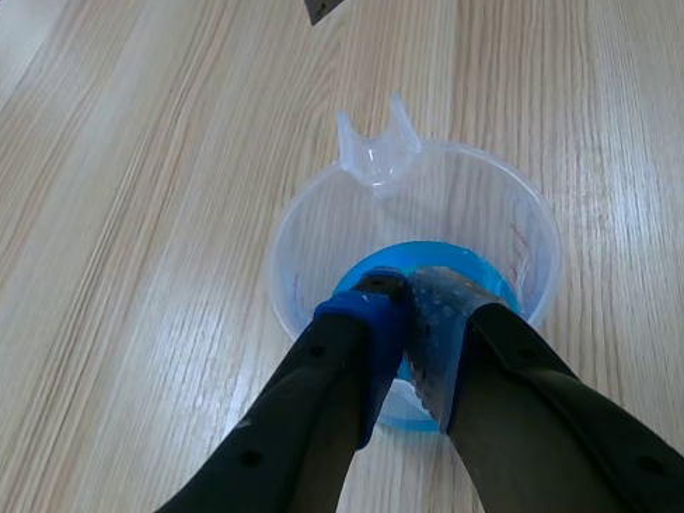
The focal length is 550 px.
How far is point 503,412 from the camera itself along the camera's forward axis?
8.5 centimetres

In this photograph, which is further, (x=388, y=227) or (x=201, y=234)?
(x=201, y=234)

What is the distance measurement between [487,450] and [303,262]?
0.372ft

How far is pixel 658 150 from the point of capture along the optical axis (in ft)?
0.926

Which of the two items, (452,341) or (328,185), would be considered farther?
(328,185)

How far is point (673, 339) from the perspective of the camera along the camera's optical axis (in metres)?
0.226

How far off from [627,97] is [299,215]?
0.220 metres

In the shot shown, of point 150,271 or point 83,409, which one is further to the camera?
point 150,271

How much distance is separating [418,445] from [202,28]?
34.5 centimetres

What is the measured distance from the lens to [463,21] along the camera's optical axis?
0.369 meters

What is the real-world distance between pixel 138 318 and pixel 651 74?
0.311 meters

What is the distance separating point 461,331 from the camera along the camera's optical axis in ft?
0.327

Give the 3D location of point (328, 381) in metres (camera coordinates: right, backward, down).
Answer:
(-0.002, -0.080, 0.019)

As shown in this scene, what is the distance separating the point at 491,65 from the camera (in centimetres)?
34.1

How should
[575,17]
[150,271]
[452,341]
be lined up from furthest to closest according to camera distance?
[575,17] → [150,271] → [452,341]

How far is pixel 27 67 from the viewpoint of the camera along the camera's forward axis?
43.8 cm

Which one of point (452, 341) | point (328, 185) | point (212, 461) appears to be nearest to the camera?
point (212, 461)

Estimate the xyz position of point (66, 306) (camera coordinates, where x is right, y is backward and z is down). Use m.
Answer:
(-0.149, -0.299, 0.027)

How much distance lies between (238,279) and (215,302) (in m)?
0.017

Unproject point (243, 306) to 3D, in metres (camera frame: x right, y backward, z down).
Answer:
(-0.050, -0.277, 0.025)

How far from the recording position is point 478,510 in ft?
0.665

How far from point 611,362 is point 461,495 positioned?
0.085 m

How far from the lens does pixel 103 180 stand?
13.79 inches
